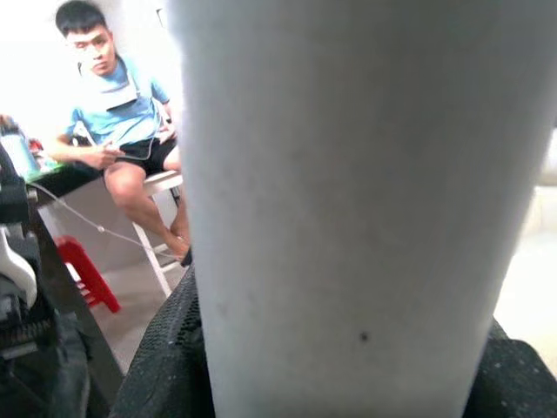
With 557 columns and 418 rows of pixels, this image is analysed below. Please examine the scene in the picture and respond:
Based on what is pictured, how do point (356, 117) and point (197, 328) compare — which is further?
point (197, 328)

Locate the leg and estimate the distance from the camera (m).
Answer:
(347,199), 0.046 m

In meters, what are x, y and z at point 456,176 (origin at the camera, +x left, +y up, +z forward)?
(-0.023, 0.004, 0.046)

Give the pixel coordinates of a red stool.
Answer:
[83, 274]

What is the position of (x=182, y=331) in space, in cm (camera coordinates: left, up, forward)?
(1.8, -2.3, 6.4)

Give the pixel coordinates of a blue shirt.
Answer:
(112, 97)

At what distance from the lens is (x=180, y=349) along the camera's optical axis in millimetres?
62

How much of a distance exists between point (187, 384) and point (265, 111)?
0.046 m

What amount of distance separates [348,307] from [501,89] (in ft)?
0.115

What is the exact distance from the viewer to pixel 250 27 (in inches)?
1.68

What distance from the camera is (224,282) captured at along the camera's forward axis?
5.9cm

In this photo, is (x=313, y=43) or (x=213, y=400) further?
(x=213, y=400)

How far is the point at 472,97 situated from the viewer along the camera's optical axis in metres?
0.043

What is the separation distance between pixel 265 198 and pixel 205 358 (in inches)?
1.32

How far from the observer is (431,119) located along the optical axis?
0.141 ft

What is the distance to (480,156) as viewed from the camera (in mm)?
45

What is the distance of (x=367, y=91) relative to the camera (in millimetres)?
42

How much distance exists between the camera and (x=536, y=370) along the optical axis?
6.2cm

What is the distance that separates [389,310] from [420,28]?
3.7 centimetres
